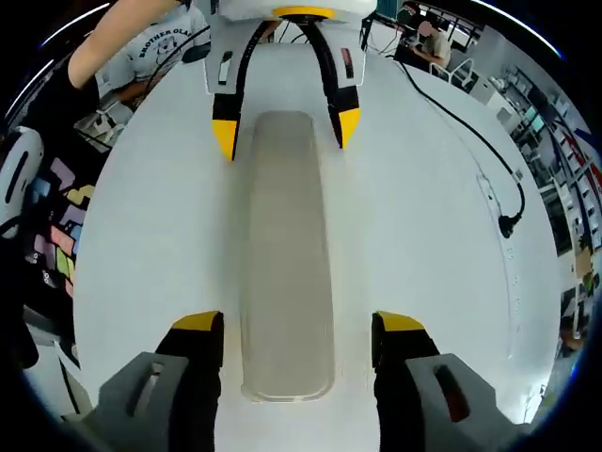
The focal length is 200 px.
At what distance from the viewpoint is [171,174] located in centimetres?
17.4

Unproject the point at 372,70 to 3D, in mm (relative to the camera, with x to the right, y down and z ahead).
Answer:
(162, -342, 315)

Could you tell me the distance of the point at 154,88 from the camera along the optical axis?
26.0cm

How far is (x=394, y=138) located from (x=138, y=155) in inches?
13.17

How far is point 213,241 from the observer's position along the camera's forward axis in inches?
5.94

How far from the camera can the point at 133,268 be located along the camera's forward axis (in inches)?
5.25

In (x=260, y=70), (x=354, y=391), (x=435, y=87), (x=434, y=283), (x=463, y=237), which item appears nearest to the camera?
(x=354, y=391)

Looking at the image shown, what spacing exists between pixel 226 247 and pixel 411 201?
0.598 ft

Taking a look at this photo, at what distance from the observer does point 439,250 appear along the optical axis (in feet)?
0.53

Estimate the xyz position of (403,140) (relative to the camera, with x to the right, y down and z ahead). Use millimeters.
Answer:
(138, -112, 219)

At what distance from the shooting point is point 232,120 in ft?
0.44

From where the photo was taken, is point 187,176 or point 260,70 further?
point 260,70

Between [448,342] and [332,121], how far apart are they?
0.24 meters

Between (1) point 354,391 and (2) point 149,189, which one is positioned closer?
(1) point 354,391

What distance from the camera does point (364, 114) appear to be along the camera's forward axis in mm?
231

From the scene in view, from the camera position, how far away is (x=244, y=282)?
0.457ft

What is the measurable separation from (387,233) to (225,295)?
145 mm
